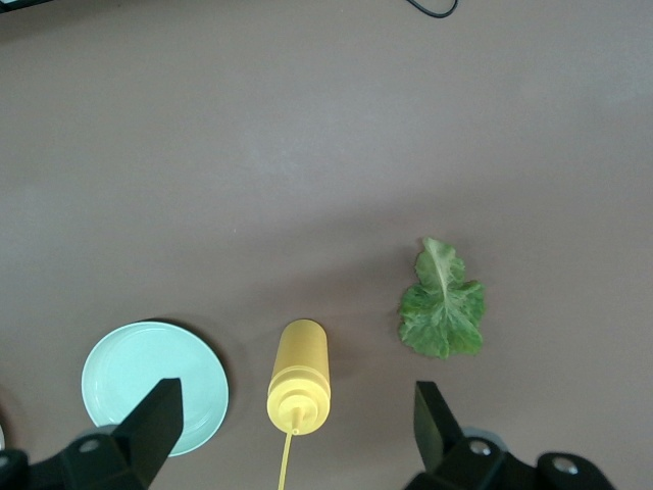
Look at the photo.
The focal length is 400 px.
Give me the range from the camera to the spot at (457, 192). Looks like 51.2 centimeters.
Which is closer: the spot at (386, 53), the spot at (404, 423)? The spot at (386, 53) is closest.
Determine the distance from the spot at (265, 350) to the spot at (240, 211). About 19.5 centimeters apart.
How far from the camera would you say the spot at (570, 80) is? The camera is 48.7 centimeters from the spot at (570, 80).
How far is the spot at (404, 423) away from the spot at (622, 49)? That's roughly 56.4 centimeters.
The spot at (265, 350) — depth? Close to 54.8 centimeters.
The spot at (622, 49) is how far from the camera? Estimated at 48.1 centimeters.
